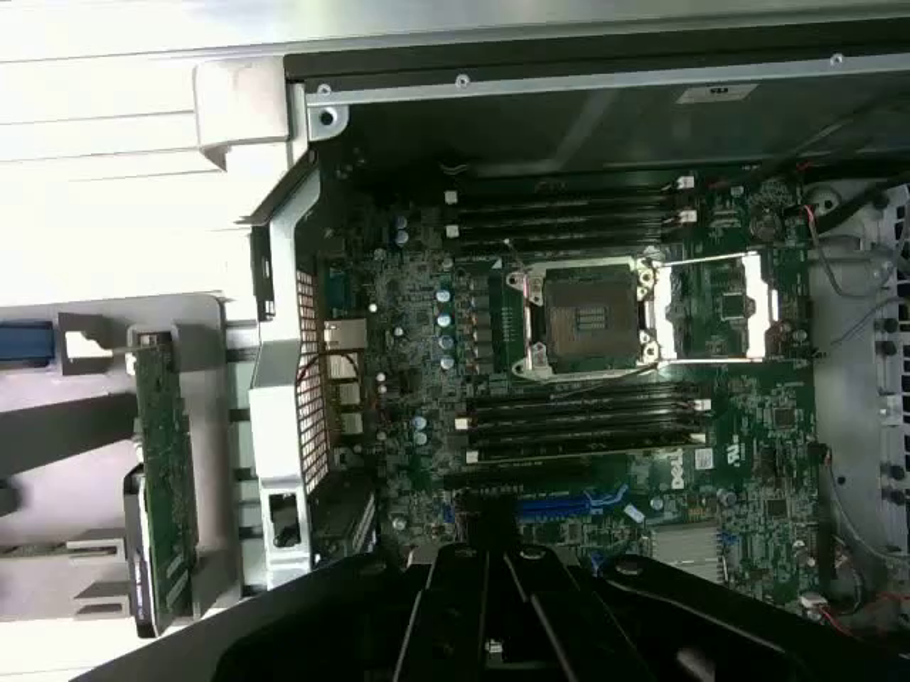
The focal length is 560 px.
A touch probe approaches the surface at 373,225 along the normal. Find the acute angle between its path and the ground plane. 89 deg
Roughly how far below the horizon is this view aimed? 89 deg
